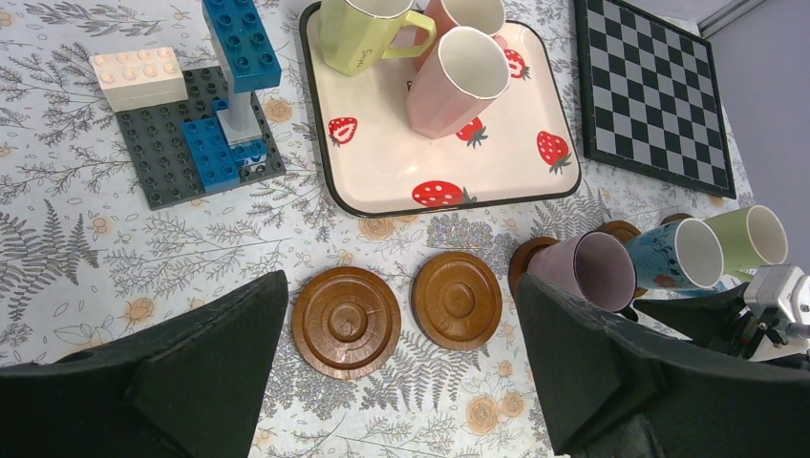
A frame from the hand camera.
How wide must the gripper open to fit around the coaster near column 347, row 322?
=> 108 mm
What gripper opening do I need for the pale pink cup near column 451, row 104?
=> 75 mm
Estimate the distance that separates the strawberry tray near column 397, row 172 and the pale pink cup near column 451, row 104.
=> 102 mm
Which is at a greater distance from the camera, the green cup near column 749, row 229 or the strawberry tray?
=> the green cup
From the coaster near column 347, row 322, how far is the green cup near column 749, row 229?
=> 545 mm
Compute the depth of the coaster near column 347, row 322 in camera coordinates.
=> 408 mm
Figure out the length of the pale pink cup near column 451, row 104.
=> 122 mm
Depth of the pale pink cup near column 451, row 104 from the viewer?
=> 411 mm
